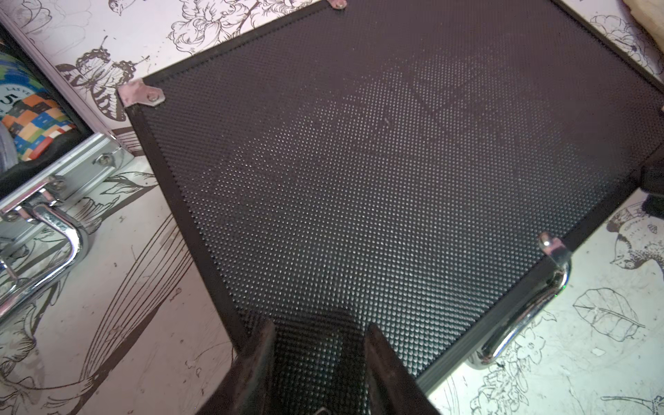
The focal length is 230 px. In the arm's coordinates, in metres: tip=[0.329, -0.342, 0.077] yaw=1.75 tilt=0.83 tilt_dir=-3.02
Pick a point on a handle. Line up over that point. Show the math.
Handle: at (482, 358)
Where the gripper would land: (320, 333)
Offset right in the picture ≈ 0.113 m
Offset up in the picture ≈ -0.023 m
Picture right, in the arm's axes = (cos(yaw), sin(yaw)) = (cos(1.75), sin(1.75)) = (-0.178, 0.984)
Picture up, in the arm's axes = (-sin(yaw), cos(yaw)) = (-0.984, -0.178)
Move = offset right × picture right + offset up × picture up = 0.113 × (-0.178, 0.984) + (-0.023) × (-0.984, -0.178) = (0.003, 0.115) m
Target = tip + move = (0.329, -0.342) + (0.003, 0.115) = (0.332, -0.227) m
Distance to move = √(0.003² + 0.115²) = 0.115 m
Lined up to begin with (within 0.02 m)? 0.115 ≥ 0.02, so no
